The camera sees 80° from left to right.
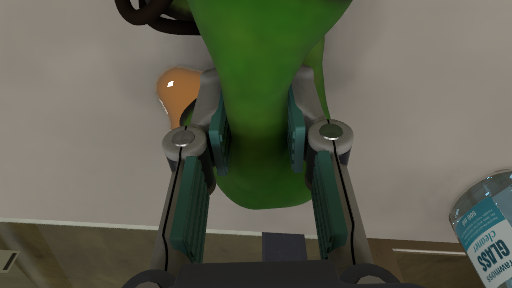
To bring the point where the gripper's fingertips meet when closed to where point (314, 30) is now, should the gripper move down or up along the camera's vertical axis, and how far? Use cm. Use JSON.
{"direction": "up", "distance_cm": 1.8}

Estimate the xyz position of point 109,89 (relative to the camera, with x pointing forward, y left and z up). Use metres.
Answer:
(0.220, 0.104, 0.039)

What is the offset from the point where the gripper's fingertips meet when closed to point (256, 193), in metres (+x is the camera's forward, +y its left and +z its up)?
(0.007, 0.001, -0.039)

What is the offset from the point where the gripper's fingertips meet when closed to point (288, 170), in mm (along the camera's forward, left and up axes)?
(0, -14, -28)

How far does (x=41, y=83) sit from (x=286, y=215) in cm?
24.5

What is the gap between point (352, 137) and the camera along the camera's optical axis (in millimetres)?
100

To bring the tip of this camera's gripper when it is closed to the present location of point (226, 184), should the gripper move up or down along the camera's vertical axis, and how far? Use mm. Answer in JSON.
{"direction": "down", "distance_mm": 36}

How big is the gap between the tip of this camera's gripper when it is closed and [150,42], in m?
0.103

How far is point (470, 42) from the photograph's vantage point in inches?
7.70

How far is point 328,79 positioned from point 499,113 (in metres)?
0.138

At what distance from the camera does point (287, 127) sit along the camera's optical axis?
0.127 meters

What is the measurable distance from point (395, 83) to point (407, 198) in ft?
0.470

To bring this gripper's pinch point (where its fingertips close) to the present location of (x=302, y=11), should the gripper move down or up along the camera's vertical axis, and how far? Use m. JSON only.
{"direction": "up", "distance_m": 0.021}

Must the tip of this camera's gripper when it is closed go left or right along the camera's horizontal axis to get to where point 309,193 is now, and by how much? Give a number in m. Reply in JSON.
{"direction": "right", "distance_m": 0.025}

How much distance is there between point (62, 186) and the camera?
294mm

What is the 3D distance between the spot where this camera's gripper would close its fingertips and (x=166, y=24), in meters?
0.056

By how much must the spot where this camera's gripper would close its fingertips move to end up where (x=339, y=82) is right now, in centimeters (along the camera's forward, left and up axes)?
(8.0, -5.8, 2.7)

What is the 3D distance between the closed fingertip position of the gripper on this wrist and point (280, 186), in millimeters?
37

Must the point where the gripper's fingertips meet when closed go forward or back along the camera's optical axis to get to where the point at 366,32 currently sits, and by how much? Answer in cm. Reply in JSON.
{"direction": "forward", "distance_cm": 5.6}

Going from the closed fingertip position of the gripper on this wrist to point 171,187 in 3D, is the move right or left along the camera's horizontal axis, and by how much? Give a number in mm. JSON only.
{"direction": "left", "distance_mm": 28}
